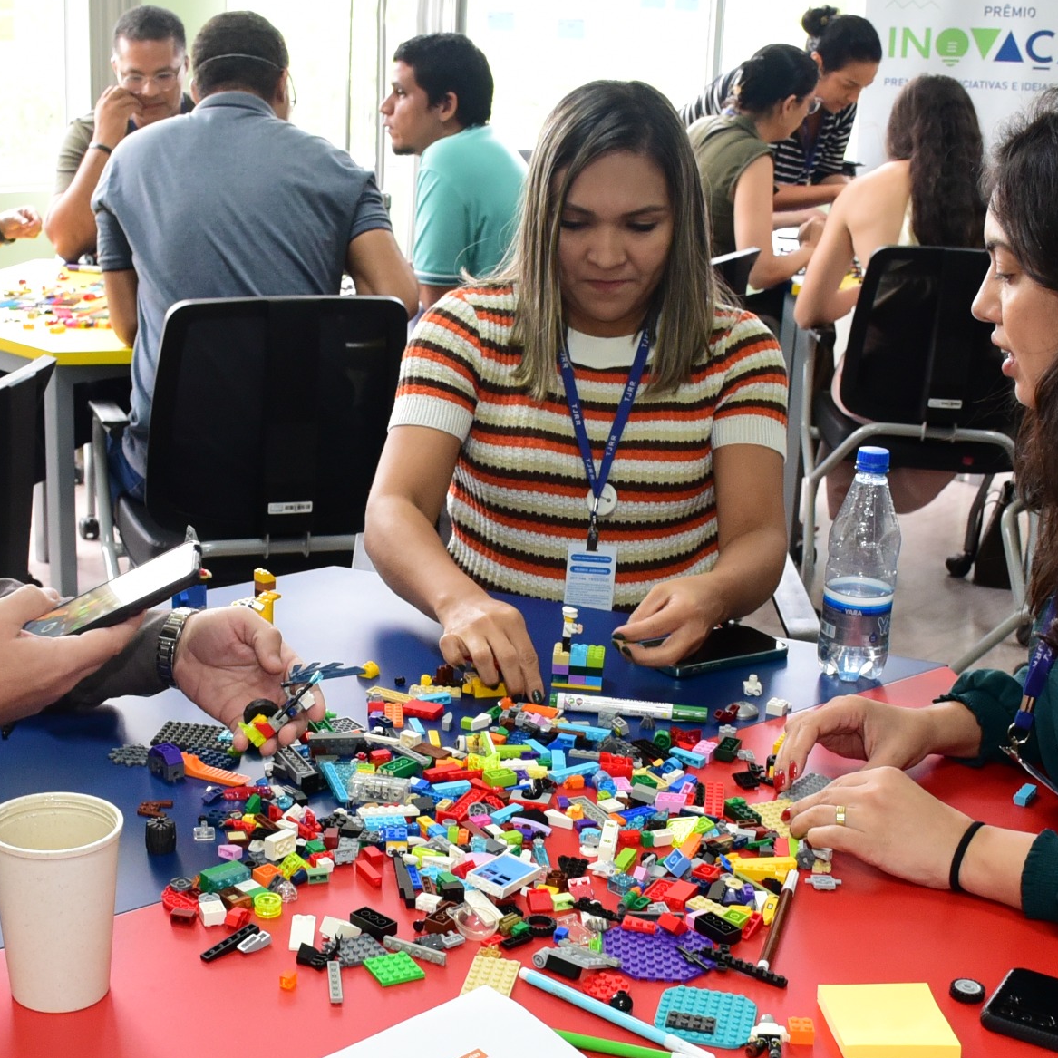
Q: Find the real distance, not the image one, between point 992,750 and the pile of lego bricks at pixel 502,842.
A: 0.46 metres
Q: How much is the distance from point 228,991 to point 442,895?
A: 0.17 metres
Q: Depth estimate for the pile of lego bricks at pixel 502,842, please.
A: 1.47 metres
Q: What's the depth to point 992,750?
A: 1.70 metres
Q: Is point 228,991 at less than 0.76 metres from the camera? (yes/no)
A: no
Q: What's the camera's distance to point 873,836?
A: 1.46 metres
